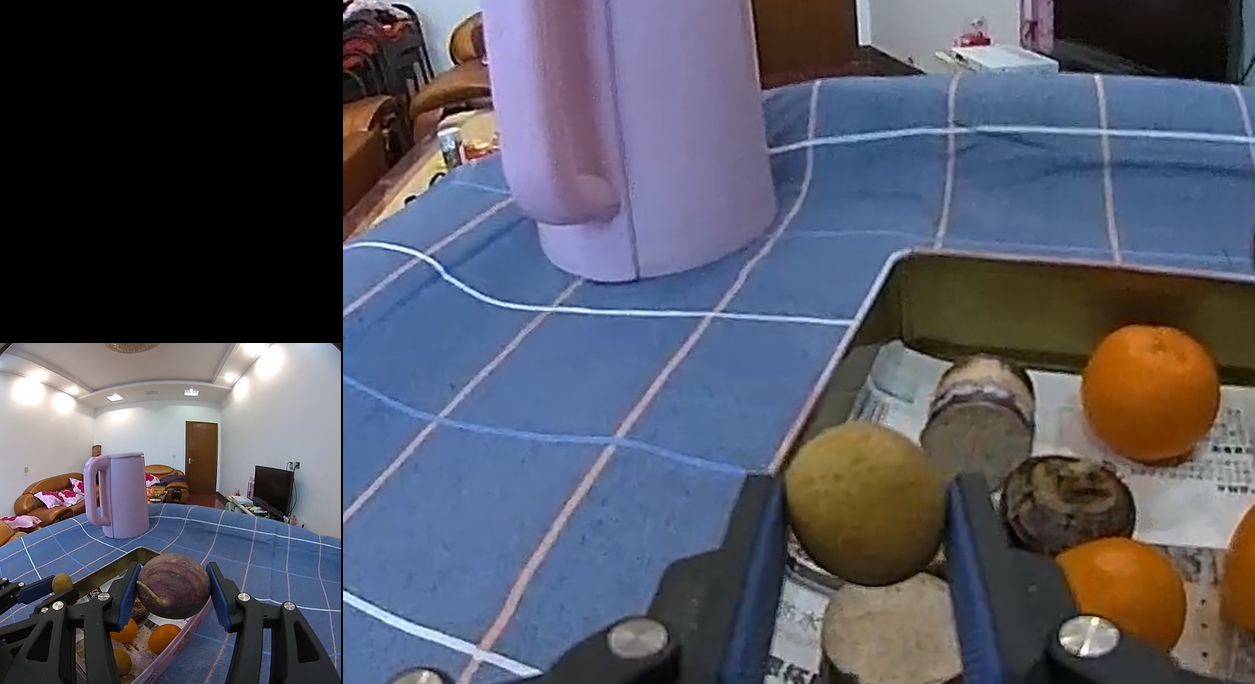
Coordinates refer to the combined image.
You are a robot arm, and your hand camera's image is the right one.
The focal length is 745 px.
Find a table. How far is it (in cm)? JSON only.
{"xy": [400, 404], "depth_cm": 26.5}
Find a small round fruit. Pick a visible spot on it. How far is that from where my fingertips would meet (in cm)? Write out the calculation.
Where the fingertips would meet: at (862, 503), depth ≈ 13.1 cm
Small round fruit: at (867, 503), depth ≈ 10.8 cm
Ahead = object depth - fingertip depth = 10.8 - 13.1 = -2.3 cm
Right of the fingertips ≈ 0.1 cm
Down from the fingertips ≈ -0.6 cm
Distance = √(ahead² + right² + down²) = √((-2.3)² + 0.1² + (-0.6)²) = 2.4 cm
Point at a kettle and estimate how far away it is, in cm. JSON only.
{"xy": [632, 64], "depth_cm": 31.3}
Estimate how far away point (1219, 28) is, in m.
1.436
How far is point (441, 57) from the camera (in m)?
3.510
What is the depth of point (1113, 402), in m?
0.216
